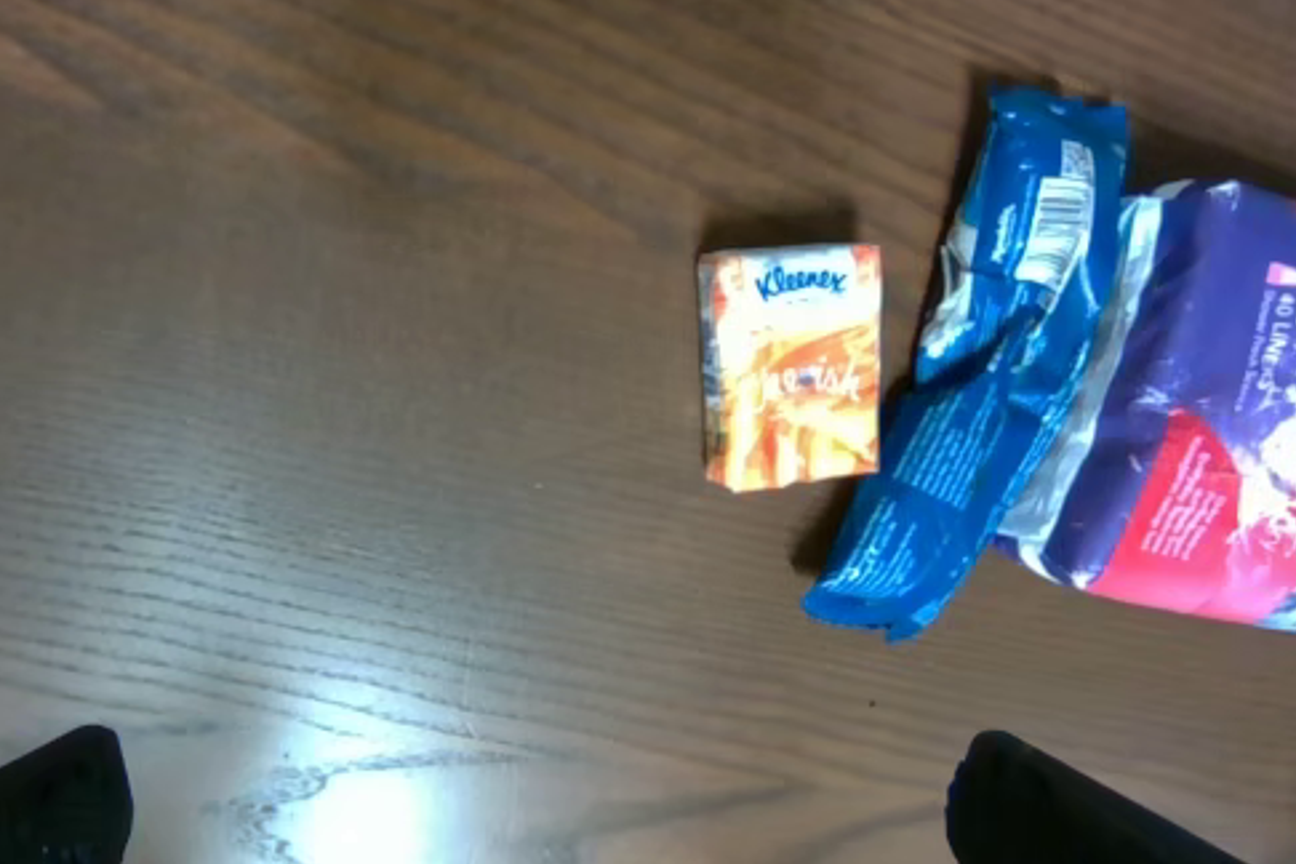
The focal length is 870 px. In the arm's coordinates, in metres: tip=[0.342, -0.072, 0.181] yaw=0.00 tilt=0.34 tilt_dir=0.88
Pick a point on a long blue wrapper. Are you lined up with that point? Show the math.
Long blue wrapper: at (1036, 238)
Spot straight below the gripper: (403, 458)
Gap right in the picture ~ 0.194 m
Gap up in the picture ~ 0.070 m
Picture right, in the arm's axes = (cos(yaw), sin(yaw)) = (cos(0.00), sin(0.00)) = (1.000, 0.000)
Picture up, in the arm's axes = (-sin(yaw), cos(yaw)) = (0.000, 1.000)
Move = gap right * picture right + gap up * picture up = 0.194 * (1.000, 0.000) + 0.070 * (0.000, 1.000) = (0.194, 0.070) m
Goal = tip + move = (0.342, -0.072) + (0.194, 0.070) = (0.536, -0.002) m
Distance to move = sqrt(0.194**2 + 0.070**2) = 0.206 m
Lined up (within 0.02 m)? 0.206 >= 0.02, so no
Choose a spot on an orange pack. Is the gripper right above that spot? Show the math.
Orange pack: at (790, 297)
Spot straight below the gripper: (403, 458)
Gap right in the picture ~ 0.113 m
Gap up in the picture ~ 0.052 m
Picture right, in the arm's axes = (cos(yaw), sin(yaw)) = (cos(0.00), sin(0.00)) = (1.000, 0.000)
Picture up, in the arm's axes = (-sin(yaw), cos(yaw)) = (0.000, 1.000)
Move = gap right * picture right + gap up * picture up = 0.113 * (1.000, 0.000) + 0.052 * (0.000, 1.000) = (0.113, 0.052) m
Goal = tip + move = (0.342, -0.072) + (0.113, 0.052) = (0.455, -0.020) m
Distance to move = sqrt(0.113**2 + 0.052**2) = 0.124 m
Lined up (within 0.02 m)? 0.124 >= 0.02, so no
